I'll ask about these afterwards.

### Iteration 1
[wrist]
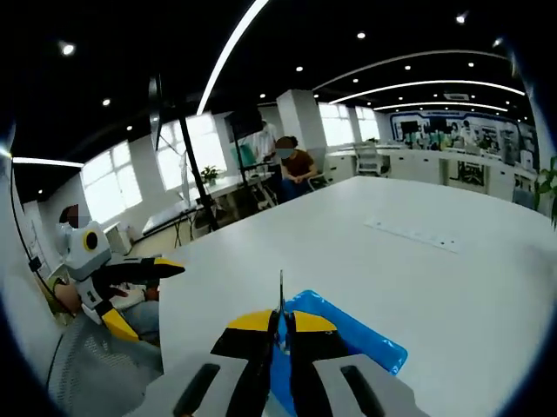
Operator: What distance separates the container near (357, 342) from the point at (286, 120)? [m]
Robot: approx. 4.12 m
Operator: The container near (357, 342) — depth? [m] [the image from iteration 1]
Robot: approx. 0.17 m

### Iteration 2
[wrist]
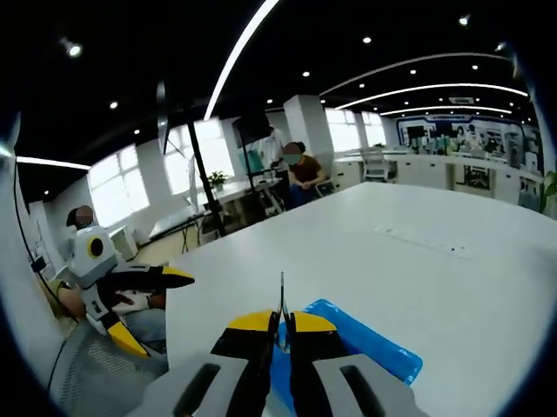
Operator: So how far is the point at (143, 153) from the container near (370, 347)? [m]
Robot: approx. 4.63 m
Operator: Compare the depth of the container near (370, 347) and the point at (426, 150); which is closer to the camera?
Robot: the container near (370, 347)
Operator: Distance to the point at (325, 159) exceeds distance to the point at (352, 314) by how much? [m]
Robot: approx. 1.90 m
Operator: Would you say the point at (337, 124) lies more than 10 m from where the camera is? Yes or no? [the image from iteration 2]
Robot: no
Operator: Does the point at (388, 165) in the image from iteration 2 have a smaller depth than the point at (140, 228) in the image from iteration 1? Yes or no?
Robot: yes
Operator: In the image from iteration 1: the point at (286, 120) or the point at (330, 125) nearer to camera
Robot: the point at (286, 120)
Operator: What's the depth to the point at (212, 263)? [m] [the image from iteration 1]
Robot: approx. 0.47 m
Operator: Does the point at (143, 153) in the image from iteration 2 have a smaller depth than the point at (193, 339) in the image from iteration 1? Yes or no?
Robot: no
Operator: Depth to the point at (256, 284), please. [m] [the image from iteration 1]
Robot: approx. 0.36 m
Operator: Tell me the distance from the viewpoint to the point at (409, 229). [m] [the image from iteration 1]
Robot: approx. 0.40 m
